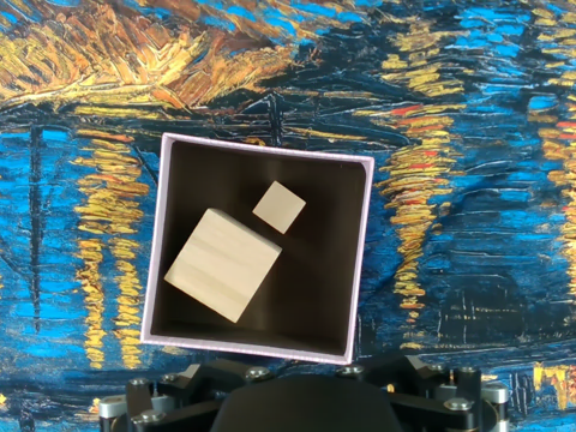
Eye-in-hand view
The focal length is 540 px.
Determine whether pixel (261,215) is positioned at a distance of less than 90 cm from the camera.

yes

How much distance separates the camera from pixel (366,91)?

44.4 cm

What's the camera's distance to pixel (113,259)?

44.9 cm

